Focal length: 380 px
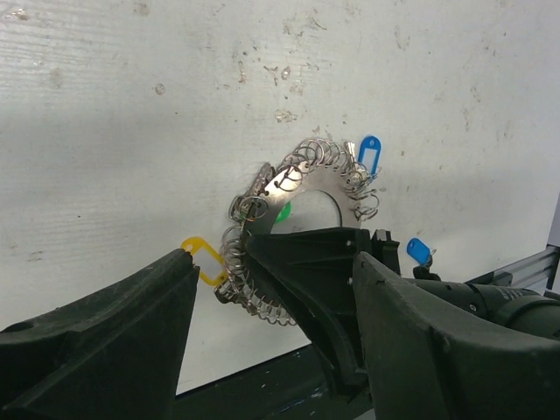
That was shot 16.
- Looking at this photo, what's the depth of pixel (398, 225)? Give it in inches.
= 16.8
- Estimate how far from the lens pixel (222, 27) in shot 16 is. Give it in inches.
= 10.1
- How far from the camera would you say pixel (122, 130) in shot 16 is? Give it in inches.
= 9.3
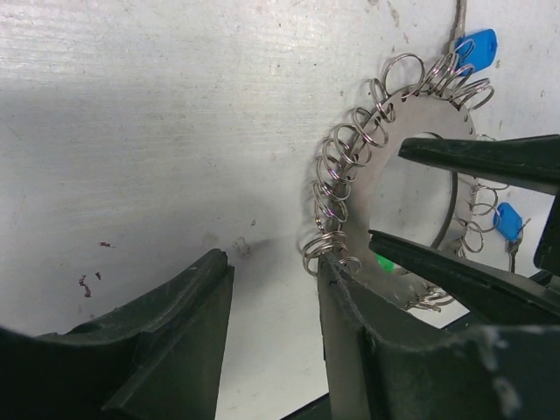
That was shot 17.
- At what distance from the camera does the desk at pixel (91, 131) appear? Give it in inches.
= 4.8
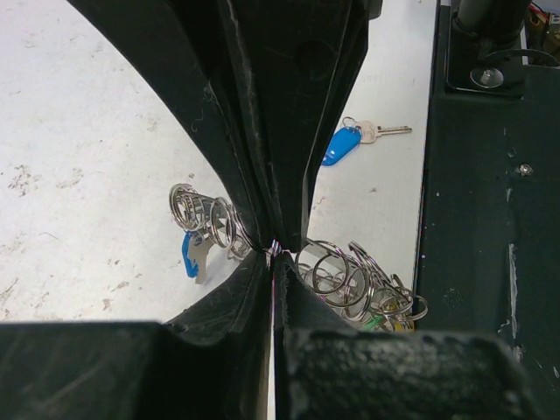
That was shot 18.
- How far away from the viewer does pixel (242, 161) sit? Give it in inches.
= 4.0
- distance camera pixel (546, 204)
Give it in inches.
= 11.5
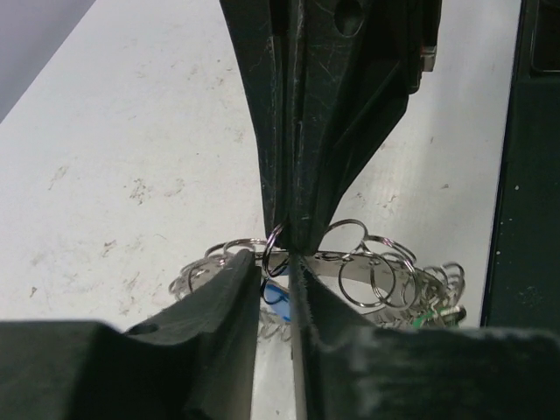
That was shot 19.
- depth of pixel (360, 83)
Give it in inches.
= 5.0
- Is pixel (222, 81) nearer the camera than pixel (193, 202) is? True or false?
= False
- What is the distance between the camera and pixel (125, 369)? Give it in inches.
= 1.5
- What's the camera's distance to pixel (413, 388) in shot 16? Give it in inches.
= 3.0
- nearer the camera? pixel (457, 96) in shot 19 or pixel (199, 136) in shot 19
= pixel (457, 96) in shot 19
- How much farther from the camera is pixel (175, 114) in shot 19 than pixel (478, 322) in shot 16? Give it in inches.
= 15.5
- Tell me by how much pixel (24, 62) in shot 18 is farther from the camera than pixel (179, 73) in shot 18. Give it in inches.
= 14.0
